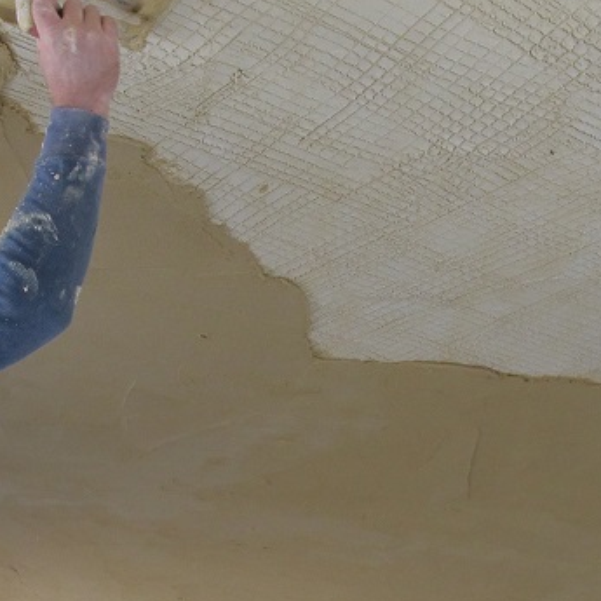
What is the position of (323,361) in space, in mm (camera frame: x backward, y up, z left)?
(-2457, -108, -40)

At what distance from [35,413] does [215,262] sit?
2.25 ft

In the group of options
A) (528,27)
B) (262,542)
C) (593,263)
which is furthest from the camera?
(262,542)

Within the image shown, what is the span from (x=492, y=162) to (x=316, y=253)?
343mm

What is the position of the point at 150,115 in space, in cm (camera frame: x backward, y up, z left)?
(-187, 24, 20)

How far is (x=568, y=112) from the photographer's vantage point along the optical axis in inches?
72.3

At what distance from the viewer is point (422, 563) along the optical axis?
340 cm

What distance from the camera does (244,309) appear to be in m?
2.30

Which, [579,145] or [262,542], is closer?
[579,145]

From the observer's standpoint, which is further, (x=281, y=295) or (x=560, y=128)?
(x=281, y=295)

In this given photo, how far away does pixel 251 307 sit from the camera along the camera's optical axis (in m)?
2.30

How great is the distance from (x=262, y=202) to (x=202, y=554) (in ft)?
5.18

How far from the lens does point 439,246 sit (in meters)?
2.13

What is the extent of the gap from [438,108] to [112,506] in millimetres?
1586

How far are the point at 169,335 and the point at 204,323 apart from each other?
0.08 m

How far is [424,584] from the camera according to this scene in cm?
354

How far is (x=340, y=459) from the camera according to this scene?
285 centimetres

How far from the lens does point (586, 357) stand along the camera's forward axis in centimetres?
244

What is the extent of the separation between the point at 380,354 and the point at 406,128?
2.13 feet

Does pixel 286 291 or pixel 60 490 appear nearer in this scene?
pixel 286 291

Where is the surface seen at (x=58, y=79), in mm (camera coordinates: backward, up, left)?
(-1591, 244, 269)

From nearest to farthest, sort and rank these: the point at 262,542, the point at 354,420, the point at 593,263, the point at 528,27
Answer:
the point at 528,27
the point at 593,263
the point at 354,420
the point at 262,542

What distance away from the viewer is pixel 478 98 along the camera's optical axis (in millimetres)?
1817
